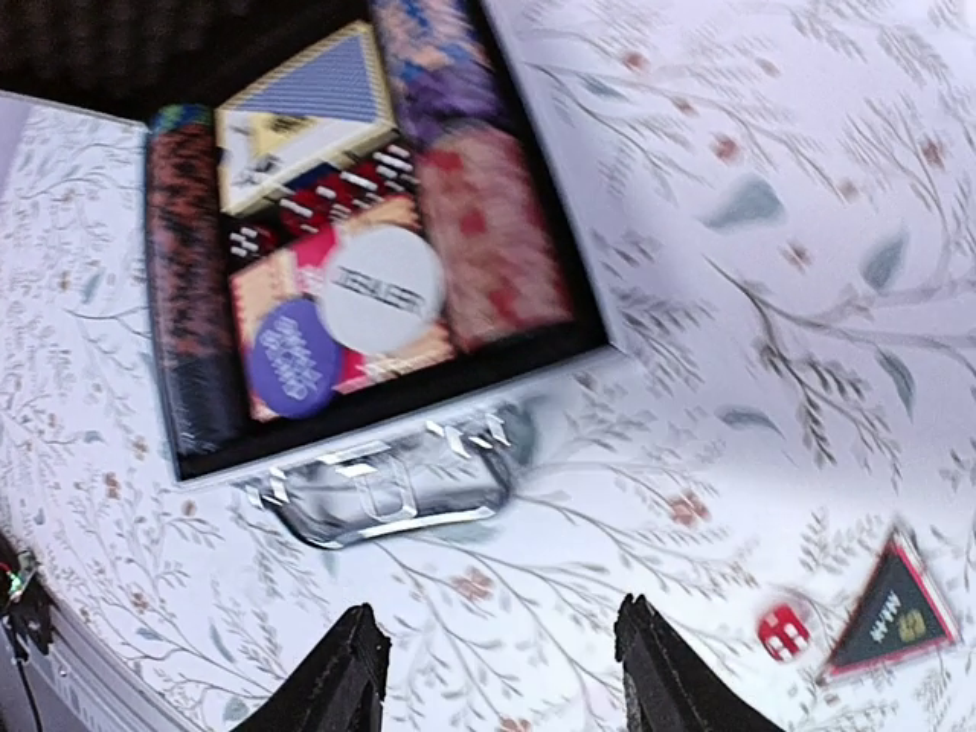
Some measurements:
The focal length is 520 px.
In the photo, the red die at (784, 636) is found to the right of the gripper.
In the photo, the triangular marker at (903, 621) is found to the right of the gripper.
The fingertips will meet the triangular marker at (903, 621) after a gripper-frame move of 16.0 cm right, 6.4 cm down and 2.1 cm forward.
